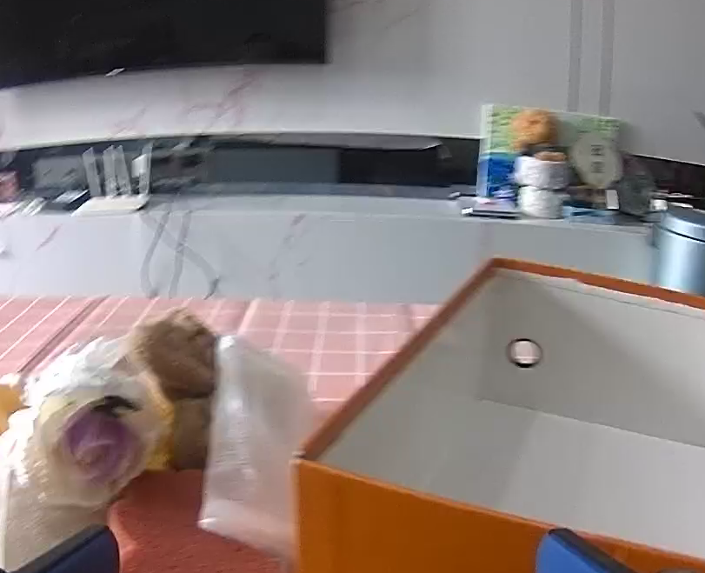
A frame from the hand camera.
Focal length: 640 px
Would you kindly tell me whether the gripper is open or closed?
The gripper is open, with its two blue-tipped fingers wide apart.
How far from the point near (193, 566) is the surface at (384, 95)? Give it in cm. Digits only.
167.9
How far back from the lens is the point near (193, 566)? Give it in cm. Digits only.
26.4
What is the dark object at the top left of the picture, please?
A wall-mounted television
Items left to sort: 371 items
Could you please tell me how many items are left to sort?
371 items
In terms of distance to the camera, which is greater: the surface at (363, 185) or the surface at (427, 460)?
surface at (363, 185)
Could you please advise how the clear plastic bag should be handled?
Grip it gently, as thin plastic can tear or slip easily.
